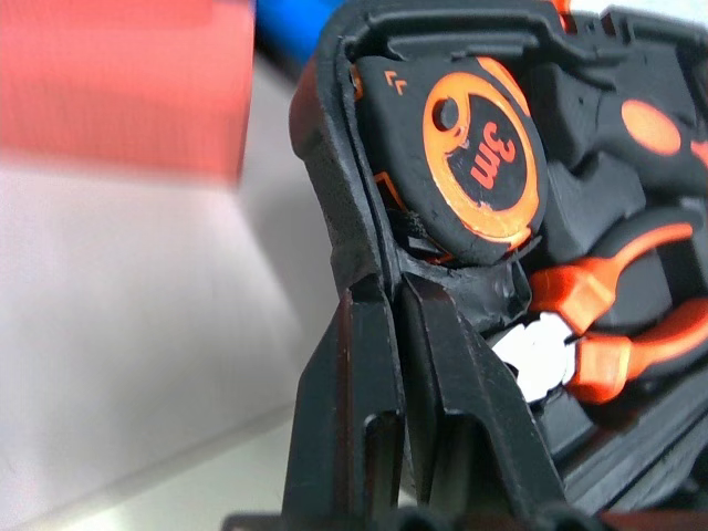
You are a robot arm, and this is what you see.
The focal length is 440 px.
1. Where along the depth axis is the orange-handled pliers located at (601, 366), counting from the camera? (in centimeters)
Roughly 12.7cm.
2. The orange-handled pliers located at (601, 366) to the spot at (389, 311), how far? (in centimeters)
That's roughly 8.5cm.
3. Now determine: the orange-faced tape measure located at (480, 166) or the spot at (389, 311), which is farther from the camera?
I'd go with the orange-faced tape measure located at (480, 166).
4. In the actual world, the orange-faced tape measure located at (480, 166) is how far from the spot at (225, 115)? (in centimeters)
It comes to 11.2cm.
5. Say which is more distant from the camera: the spot at (530, 219) or the spot at (225, 115).
I'd go with the spot at (225, 115).
6. Of the spot at (543, 263) and the spot at (96, 247), which lies nearer to the camera?
The spot at (543, 263) is in front.
7. Find the distance between the spot at (697, 76) and the camera. (in centimeters)
About 17.3cm.
8. Please tell me the depth of the spot at (645, 90) as seen from the camera. (in centimeters)
15.6cm from the camera.
